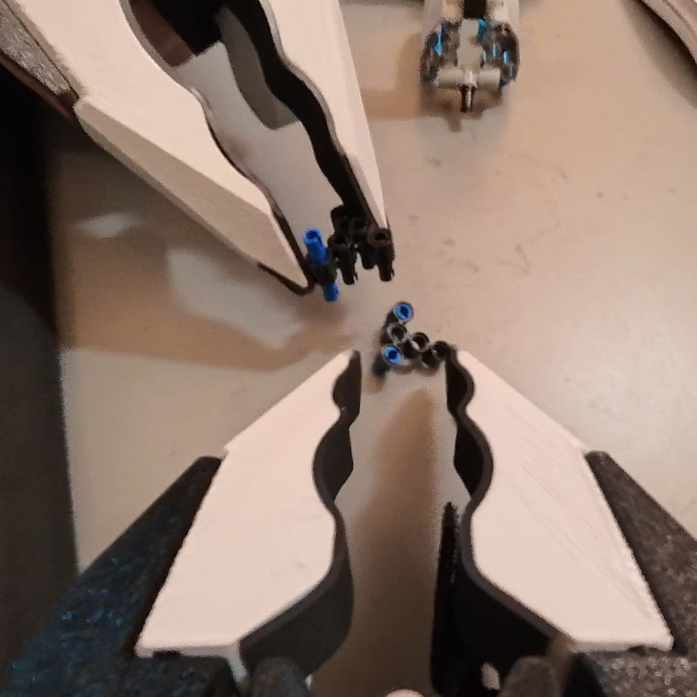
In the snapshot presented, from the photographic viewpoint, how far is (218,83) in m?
0.24

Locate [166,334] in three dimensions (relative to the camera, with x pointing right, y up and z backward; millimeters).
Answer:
(-63, 3, -188)

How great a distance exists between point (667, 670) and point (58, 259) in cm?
22.3

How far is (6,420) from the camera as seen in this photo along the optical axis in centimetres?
16.3

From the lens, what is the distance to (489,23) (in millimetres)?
195

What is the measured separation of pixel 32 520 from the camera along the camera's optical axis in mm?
153

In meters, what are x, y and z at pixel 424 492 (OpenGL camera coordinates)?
(0.025, -0.047, -0.154)

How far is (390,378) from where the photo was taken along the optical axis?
6.76 inches

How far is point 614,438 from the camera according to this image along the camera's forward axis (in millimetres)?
153

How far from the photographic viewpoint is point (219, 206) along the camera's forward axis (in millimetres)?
136

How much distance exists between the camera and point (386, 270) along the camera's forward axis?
0.491 ft

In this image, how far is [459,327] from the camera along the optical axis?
0.579ft

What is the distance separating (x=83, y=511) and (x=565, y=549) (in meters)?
0.15

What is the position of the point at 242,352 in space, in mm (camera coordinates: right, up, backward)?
(-36, -2, -182)

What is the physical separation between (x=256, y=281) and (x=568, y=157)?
0.442 ft
